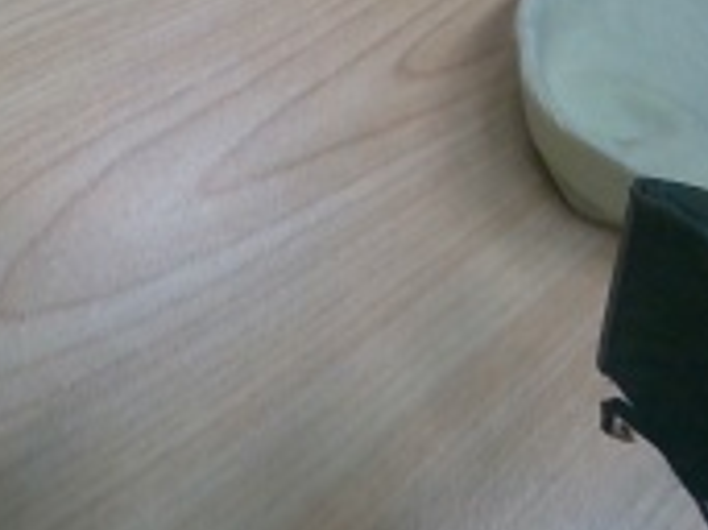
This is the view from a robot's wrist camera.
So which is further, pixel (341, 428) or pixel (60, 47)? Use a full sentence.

Seen from the camera, of pixel (341, 428) and pixel (60, 47) the further one is pixel (60, 47).

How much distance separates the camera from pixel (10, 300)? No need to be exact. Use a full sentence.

The distance between the camera and pixel (10, 300) comes out to 5 inches.

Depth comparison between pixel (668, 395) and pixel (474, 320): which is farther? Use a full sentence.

Between pixel (474, 320) and pixel (668, 395), the one that lies farther from the camera is pixel (474, 320).

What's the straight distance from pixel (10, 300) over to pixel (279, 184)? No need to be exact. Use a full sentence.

In the real scene, pixel (10, 300) and pixel (279, 184) are separated by 2 inches, point to point.

